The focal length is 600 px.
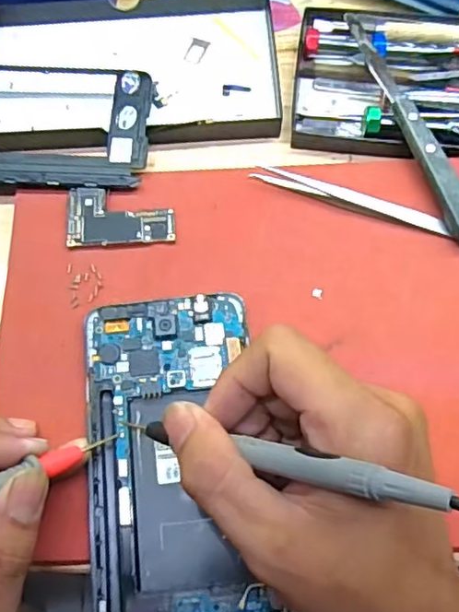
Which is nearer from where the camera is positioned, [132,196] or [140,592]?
[140,592]

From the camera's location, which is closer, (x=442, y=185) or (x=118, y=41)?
(x=442, y=185)

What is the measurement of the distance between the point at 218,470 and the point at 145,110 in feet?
0.708

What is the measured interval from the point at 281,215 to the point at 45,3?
211 mm

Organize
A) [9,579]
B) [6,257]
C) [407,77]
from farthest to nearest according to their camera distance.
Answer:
[407,77] > [6,257] > [9,579]

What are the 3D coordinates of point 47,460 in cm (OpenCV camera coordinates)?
(-7.2, 6.1, 23.5)

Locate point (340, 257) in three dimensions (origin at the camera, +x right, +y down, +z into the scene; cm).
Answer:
(5.6, -2.5, 30.5)

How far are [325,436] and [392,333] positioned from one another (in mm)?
113

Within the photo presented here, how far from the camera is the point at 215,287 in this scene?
0.968 ft

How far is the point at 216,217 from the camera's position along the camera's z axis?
0.313 meters

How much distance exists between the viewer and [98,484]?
0.846 feet

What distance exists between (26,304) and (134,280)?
5.6 cm

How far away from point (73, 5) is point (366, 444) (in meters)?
0.330

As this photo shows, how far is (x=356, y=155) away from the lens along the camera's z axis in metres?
0.340

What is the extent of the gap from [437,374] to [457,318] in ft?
0.099

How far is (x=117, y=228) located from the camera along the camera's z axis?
0.308 meters

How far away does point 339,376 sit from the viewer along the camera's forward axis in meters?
0.197

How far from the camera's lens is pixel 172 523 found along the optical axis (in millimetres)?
256

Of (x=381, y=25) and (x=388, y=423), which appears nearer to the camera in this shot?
(x=388, y=423)

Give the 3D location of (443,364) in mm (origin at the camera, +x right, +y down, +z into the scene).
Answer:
(100, 27, 283)

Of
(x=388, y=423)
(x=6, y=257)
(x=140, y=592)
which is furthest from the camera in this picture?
(x=6, y=257)

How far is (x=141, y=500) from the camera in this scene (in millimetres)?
257

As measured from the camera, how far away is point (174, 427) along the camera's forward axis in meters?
0.216
